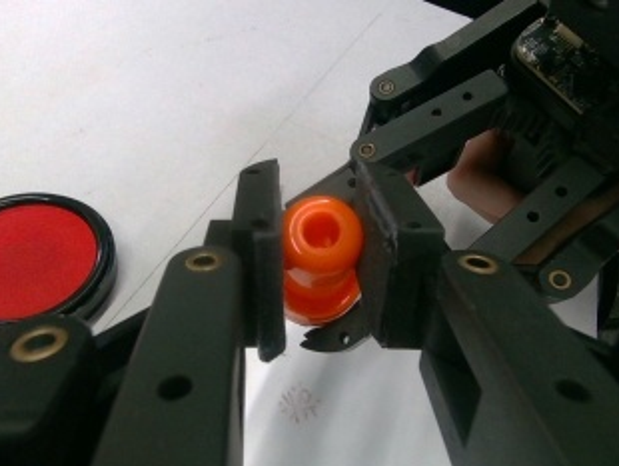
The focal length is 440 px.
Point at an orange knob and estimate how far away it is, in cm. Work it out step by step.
Pixel: (324, 235)
Endpoints: (323, 197), (323, 323)
Size in pixels = 323 - 197 = 126 px
Physical size ≈ 3.0 cm
Distance = focal length × physical size / size in pixels = 440 × 3.0 / 126 = 10.5 cm
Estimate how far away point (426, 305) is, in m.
0.082
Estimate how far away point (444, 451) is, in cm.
16.7
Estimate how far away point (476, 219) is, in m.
0.249
